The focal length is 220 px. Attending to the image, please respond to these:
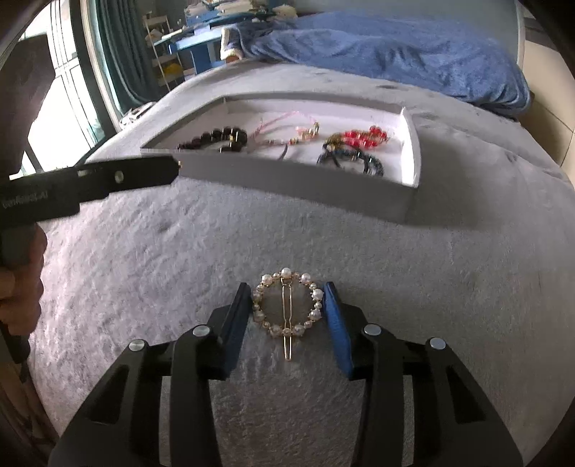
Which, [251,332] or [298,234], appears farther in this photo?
[298,234]

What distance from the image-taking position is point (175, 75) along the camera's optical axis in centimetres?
150.4

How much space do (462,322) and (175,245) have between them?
209 millimetres

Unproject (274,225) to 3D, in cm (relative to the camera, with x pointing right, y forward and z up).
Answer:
(-0.7, 16.0, 0.7)

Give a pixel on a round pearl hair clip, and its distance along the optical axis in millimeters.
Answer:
(288, 305), 120 millimeters

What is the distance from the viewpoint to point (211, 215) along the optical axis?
17.4 cm

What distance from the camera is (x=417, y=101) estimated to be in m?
0.37

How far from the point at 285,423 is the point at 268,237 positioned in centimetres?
11.7

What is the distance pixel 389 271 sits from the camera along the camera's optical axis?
0.13 meters

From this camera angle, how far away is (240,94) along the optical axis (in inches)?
11.93

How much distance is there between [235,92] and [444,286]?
55.1 centimetres

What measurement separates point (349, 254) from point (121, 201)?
0.25 metres

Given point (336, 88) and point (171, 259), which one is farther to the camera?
point (336, 88)

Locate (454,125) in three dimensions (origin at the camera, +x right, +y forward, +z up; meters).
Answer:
(0.331, 0.296, 0.216)

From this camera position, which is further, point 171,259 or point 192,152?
point 192,152

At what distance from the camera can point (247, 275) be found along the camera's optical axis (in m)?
0.14

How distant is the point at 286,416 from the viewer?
8.1 centimetres

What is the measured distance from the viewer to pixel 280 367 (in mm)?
98
